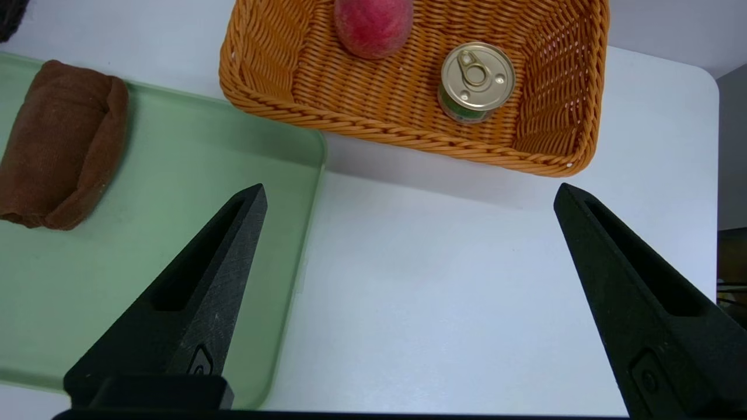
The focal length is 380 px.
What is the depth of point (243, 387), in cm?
31.8
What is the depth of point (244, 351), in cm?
32.3
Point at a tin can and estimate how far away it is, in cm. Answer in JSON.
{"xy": [477, 79], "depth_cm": 33.8}
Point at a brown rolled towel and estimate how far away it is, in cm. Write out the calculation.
Pixel: (58, 145)
Edges: (39, 227), (91, 69)
Apparent span = √((91 − 39)² + (227 − 69)²) = 166 px
True span ≈ 13.3 cm
Depth = focal length × true span / apparent span = 380 × 13.3 / 166 = 30.4 cm
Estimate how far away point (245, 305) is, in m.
0.330
